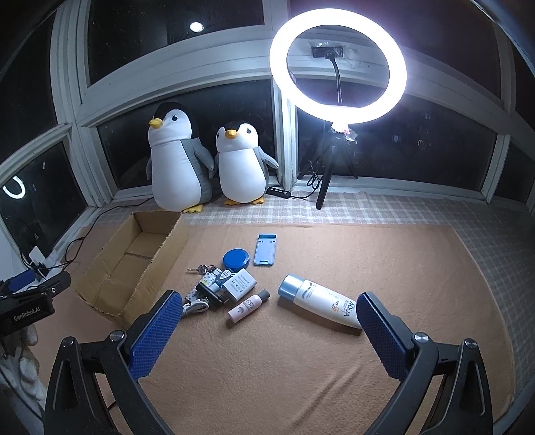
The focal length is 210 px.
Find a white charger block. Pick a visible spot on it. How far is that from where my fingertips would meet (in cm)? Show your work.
Where the fingertips would meet: at (270, 288), depth: about 12.9 cm
White charger block: at (238, 284), depth: about 31.6 cm
Ahead = object depth - fingertip depth = 31.6 - 12.9 = 18.7 cm
Right of the fingertips: about -4.8 cm
Down from the fingertips: about 4.7 cm
Total distance = sqrt(ahead^2 + right^2 + down^2) = sqrt(18.7^2 + (-4.8)^2 + 4.7^2) = 19.9 cm
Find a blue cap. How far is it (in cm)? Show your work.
Location: (290, 287)
Opposite edges: (283, 298), (296, 276)
Apparent span = sqrt((296 - 283)^2 + (298 - 276)^2) = 26 px
Real span: about 3.9 cm
Distance = focal length * real span / apparent span = 210 * 3.9 / 26 = 31.5 cm
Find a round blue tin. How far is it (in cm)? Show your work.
Location: (236, 258)
Opposite edges: (222, 260), (249, 260)
Apparent span = 249 - 222 = 27 px
Real span: about 5.1 cm
Distance = focal length * real span / apparent span = 210 * 5.1 / 27 = 39.7 cm
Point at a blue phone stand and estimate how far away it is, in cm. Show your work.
Location: (265, 249)
Opposite edges: (255, 248), (275, 251)
Apparent span = sqrt((275 - 255)^2 + (251 - 248)^2) = 20 px
Real span: about 4.0 cm
Distance = focal length * real span / apparent span = 210 * 4.0 / 20 = 42.0 cm
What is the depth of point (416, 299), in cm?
28.2
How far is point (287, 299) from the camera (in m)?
0.318
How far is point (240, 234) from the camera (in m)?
0.445
